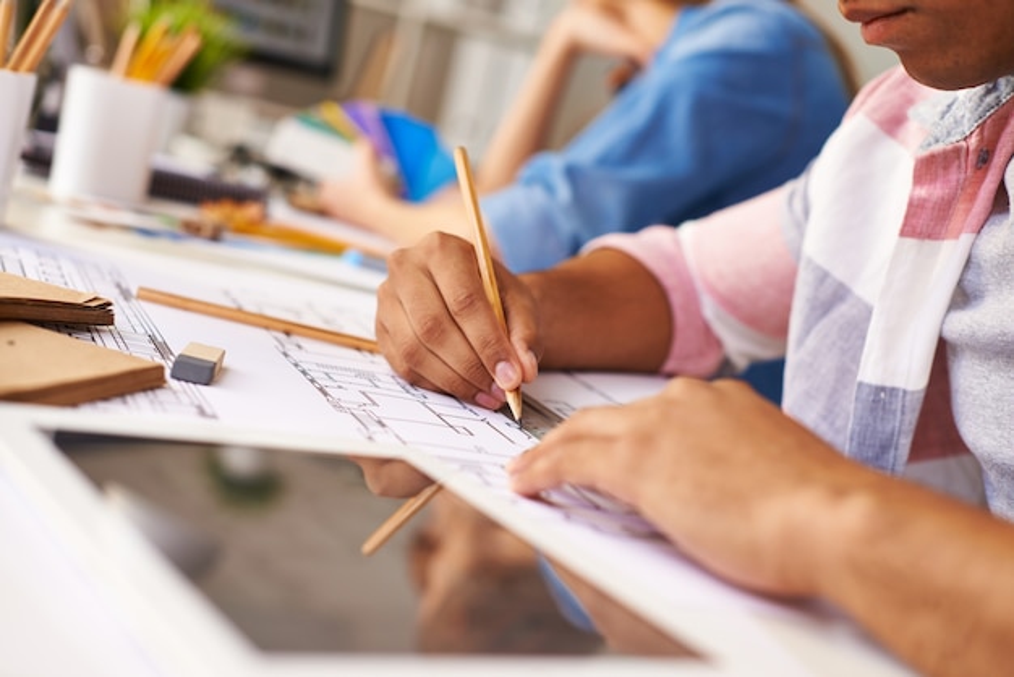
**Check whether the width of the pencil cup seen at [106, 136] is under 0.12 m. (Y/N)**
Y

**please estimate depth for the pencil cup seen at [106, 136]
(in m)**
Approximately 1.42 m

